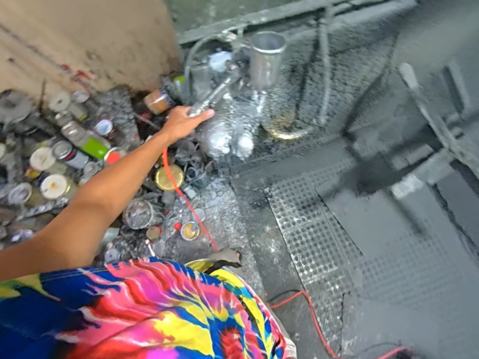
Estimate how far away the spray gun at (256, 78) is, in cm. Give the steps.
Opposite edges: (264, 31), (195, 115)
Physical span ≈ 28.0 cm
Span in pixels = √((264 − 195)² + (115 − 31)²) = 109 px
Focal length ≈ 220 px
Distance from the camera = focal length × physical span / span in pixels = 220 × 28.0 / 109 = 56.5 cm
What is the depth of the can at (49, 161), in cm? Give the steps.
Opposite edges: (29, 159), (67, 166)
Physical span ≈ 16.1 cm
Span in pixels = √((67 − 29)² + (166 − 159)²) = 39 px
Distance from the camera = focal length × physical span / span in pixels = 220 × 16.1 / 39 = 90.8 cm
